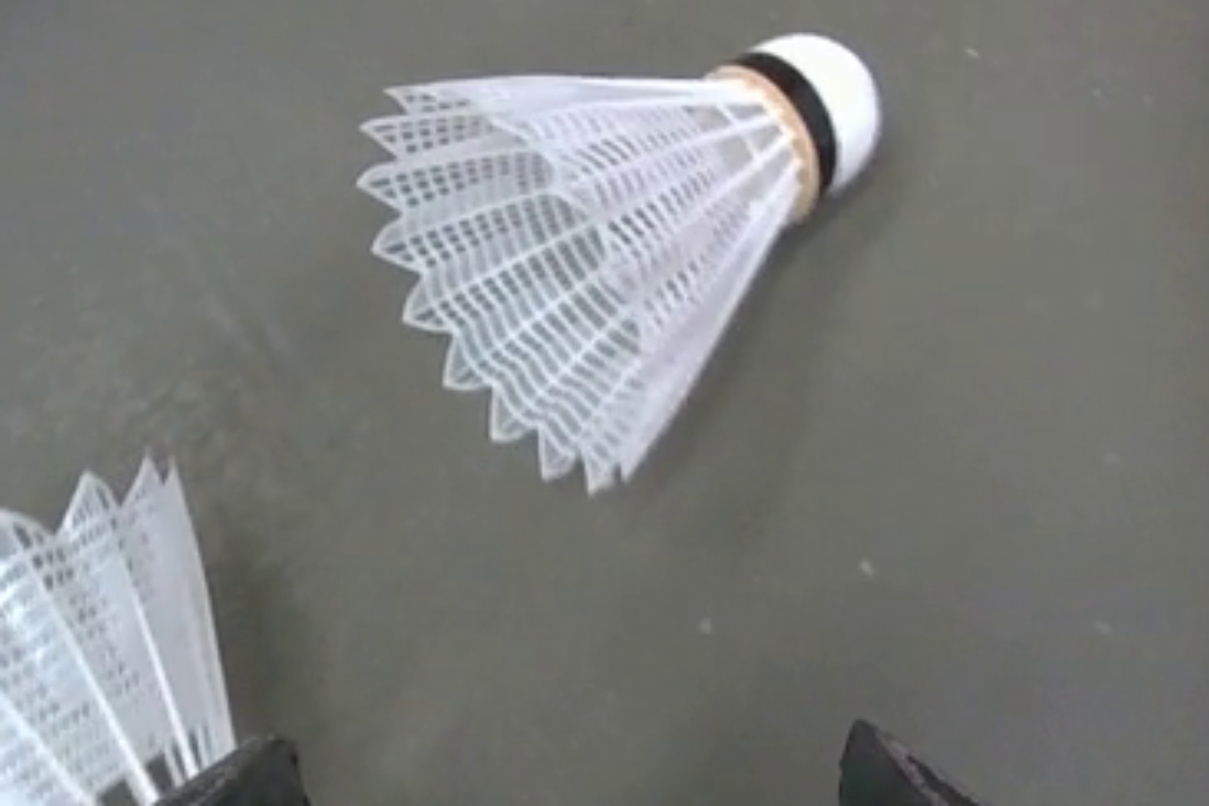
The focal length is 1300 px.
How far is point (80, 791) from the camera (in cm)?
16.3
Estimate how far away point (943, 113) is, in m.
0.23
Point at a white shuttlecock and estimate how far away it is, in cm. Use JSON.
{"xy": [559, 318], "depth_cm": 21.8}
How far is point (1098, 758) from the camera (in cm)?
20.2
